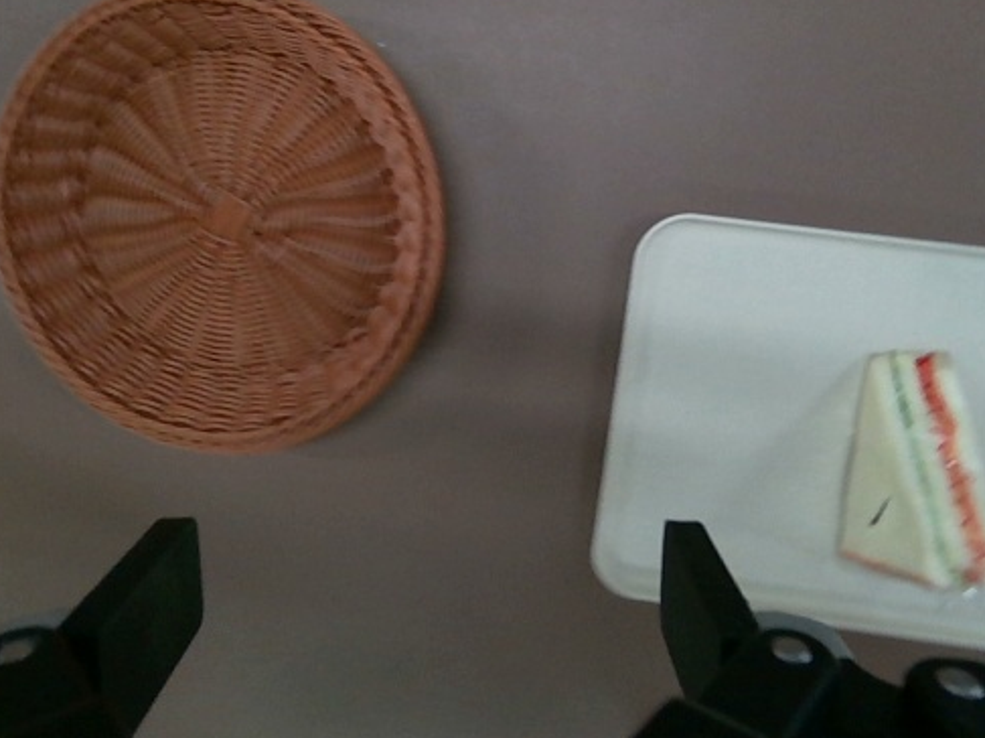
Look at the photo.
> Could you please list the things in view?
Wicker basket, white tray, sandwich wedge, black gripper fingers
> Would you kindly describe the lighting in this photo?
Dim and fairly even
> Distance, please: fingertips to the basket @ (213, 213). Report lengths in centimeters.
roughly 41.0 cm
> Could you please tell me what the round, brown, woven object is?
It is a wicker basket.
